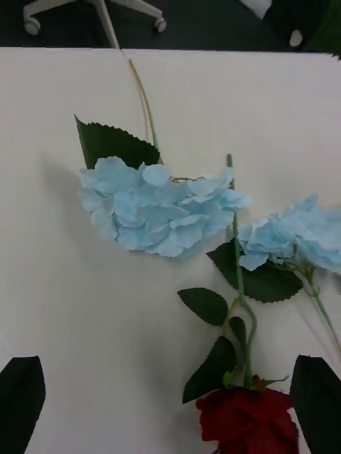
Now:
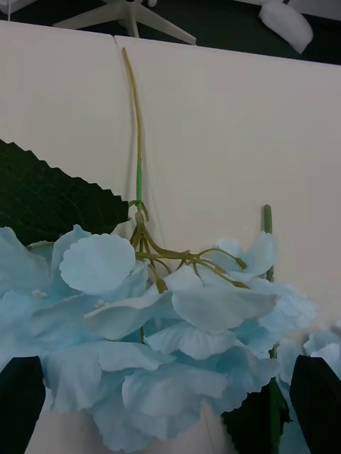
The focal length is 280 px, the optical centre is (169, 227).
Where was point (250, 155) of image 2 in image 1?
[216, 124]
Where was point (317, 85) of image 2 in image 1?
[259, 70]
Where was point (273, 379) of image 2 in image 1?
[236, 238]
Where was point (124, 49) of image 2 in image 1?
[130, 60]
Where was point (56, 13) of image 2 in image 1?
out of view
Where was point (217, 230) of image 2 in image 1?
[200, 170]
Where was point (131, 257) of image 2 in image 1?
[168, 171]
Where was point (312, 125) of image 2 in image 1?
[256, 99]
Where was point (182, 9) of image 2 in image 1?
out of view
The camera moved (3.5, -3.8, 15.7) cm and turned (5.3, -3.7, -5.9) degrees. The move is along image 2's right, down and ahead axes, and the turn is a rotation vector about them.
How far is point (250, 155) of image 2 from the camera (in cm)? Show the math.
In image 1: (216, 124)
Lens distortion: small
Corrected for the turn = (216, 124) rotated by (-5.3, 3.7, 5.9) degrees = (242, 157)
Disparity in x = 242 - 250 = -8 px, too small to triangulate
Depth ~ 25.1 cm
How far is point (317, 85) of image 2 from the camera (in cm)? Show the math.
In image 1: (259, 70)
Lens distortion: small
Corrected for the turn = (259, 70) rotated by (-5.3, 3.7, 5.9) degrees = (289, 110)
Disparity in x = 289 - 317 = -28 px
Pixels from centre = 289 - 169 = 120 px
Depth = (focal length * move right - pixels from centre * move ahead) / disparity = (280 * 3.5 - 120 * 15.7) / (-28) = (980 - 1884) / (-28) = -904 / (-28) = 32.3 cm
